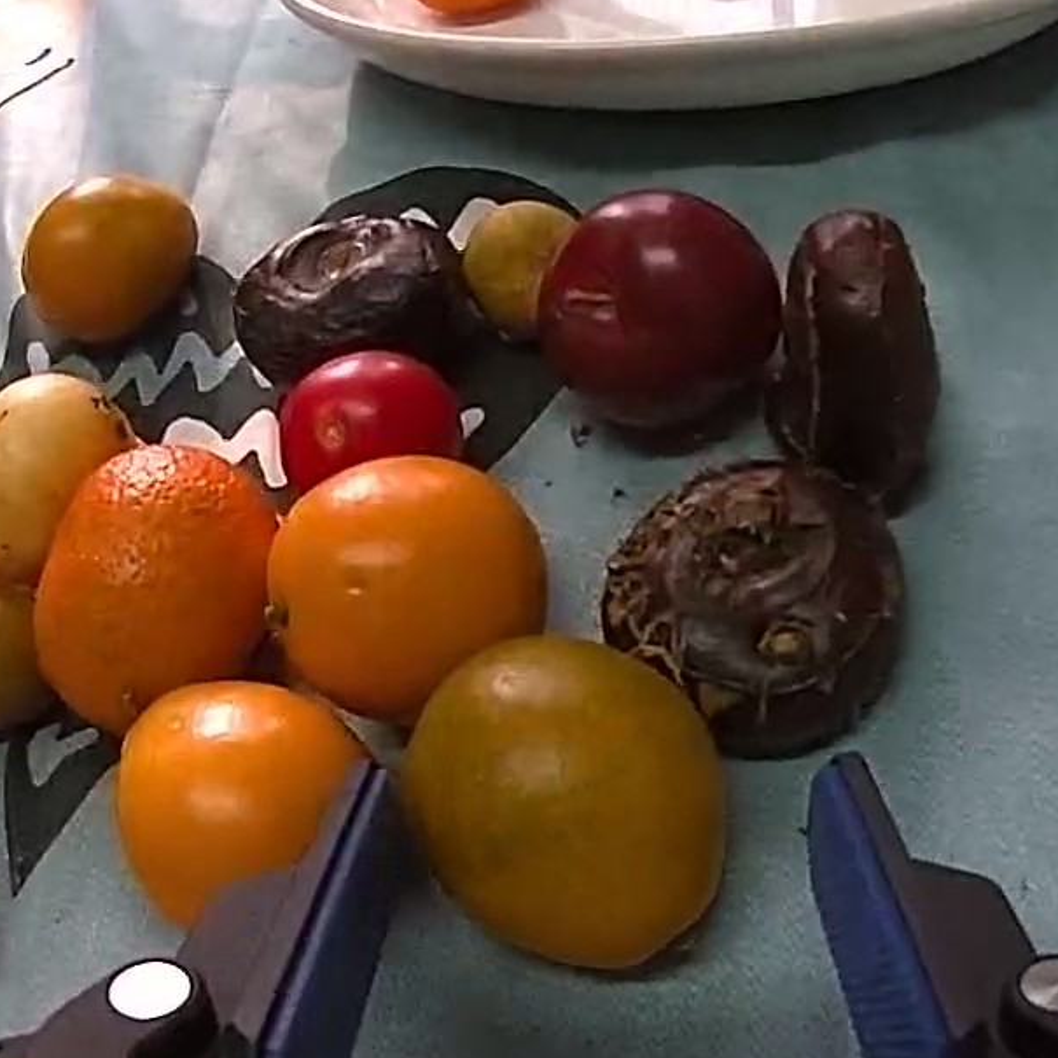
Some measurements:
The dark round @ (756,581) is offset from the orange tomato @ (406,565), in the camera's directions, by 5 centimeters to the right, 0 centimeters down and 0 centimeters forward.
the on-screen vertical direction for getting the dark round to the yellow-green fruit @ (560,779) is down
The side of the image the dark round must move toward to reach the yellow-green fruit @ (560,779) is the left.
